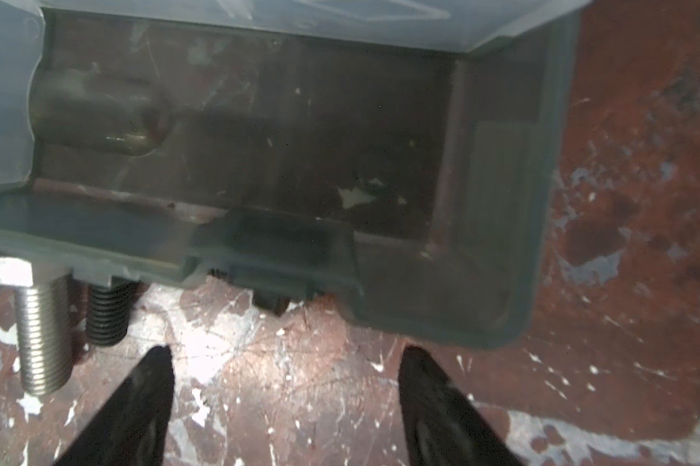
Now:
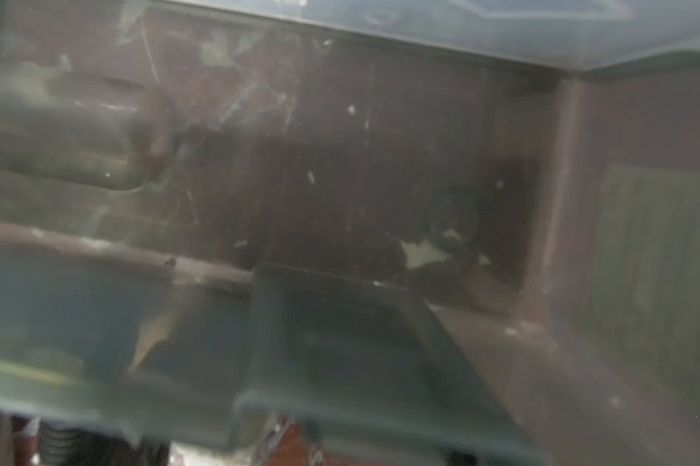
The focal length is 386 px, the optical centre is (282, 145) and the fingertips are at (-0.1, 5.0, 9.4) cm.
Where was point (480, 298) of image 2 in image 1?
[401, 230]
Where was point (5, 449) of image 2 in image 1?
[65, 337]
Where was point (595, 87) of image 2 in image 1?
[473, 66]
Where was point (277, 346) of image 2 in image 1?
[218, 235]
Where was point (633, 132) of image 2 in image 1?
[486, 97]
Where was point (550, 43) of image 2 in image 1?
[427, 35]
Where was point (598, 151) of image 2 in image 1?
[472, 113]
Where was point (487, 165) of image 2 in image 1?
[400, 129]
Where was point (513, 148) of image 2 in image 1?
[420, 115]
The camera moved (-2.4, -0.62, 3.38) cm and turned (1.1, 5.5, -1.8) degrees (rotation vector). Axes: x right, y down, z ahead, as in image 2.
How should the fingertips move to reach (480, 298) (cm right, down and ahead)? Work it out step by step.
Same point in image 1: (401, 230)
Lens distortion: small
Without the rotation = (401, 230) rotated by (-1.1, -5.5, 1.8) degrees = (359, 239)
Shift in x = 359 - 480 = -121 px
Pixels from centre = 359 - 282 = 77 px
Depth = (focal length * move right - pixels from centre * move ahead) / shift = (386 * (-2.4) - 77 * 3.38) / (-121) = (-926.4 - 260.26) / (-121) = -1186.66 / (-121) = 9.8 cm
Right of the camera ~ 5.1 cm
Down from the camera ~ 3.7 cm
From the fingertips = (right, down, depth) - fingertips = (5.1, 3.7, 9.8) - (-0.1, 5.0, 9.4) = (5.2, -1.3, 0.4) cm
Between the fingers? no
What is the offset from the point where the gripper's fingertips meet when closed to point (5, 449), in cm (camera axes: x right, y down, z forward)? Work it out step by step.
Same point in image 1: (65, 337)
Lens distortion: small
Without the rotation = (65, 337) rotated by (-1.1, -5.5, 1.8) degrees = (4, 351)
Shift in y = 351 - 449 = -98 px
Pixels from centre = 351 - 145 = 206 px
Depth = (focal length * move down - pixels from centre * move ahead) / shift = (386 * (-0.62) - 206 * 3.38) / (-98) = (-239.32 - 696.28) / (-98) = -935.6 / (-98) = 9.5 cm
Right of the camera ~ -6.9 cm
Down from the camera ~ 7.1 cm
From the fingertips = (right, down, depth) - fingertips = (-6.9, 7.1, 9.5) - (-0.1, 5.0, 9.4) = (-6.8, 2.1, 0.1) cm
Between the fingers? no
